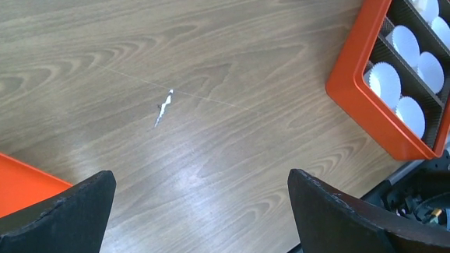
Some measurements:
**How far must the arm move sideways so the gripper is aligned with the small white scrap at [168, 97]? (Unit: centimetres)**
4 centimetres left.

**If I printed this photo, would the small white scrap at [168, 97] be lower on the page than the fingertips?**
No.

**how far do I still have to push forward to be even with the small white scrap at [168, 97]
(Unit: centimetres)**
Approximately 18 centimetres.

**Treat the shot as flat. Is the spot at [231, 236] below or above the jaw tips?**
Below.

